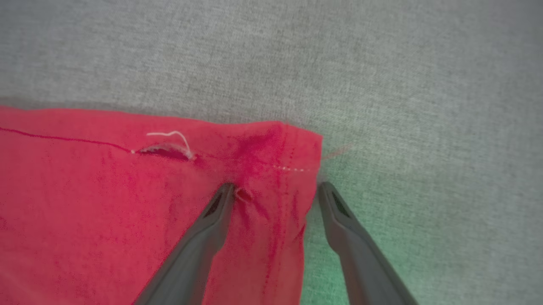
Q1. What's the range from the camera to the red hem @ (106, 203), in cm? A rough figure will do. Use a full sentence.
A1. From the viewpoint of this photo, the red hem @ (106, 203) is 10 cm away.

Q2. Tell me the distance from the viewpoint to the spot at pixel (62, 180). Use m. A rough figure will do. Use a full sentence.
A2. The depth of the spot at pixel (62, 180) is 0.10 m.

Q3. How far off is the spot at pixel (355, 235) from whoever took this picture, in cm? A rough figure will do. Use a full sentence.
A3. In camera coordinates, the spot at pixel (355, 235) has a depth of 7 cm.

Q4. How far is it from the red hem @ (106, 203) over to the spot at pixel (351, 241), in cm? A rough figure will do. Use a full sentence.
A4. A straight line from the red hem @ (106, 203) to the spot at pixel (351, 241) would be 11 cm long.

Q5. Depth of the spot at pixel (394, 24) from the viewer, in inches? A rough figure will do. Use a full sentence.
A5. Relative to the camera, the spot at pixel (394, 24) sits at a depth of 5 in.

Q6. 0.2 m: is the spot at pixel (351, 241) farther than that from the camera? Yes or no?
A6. no

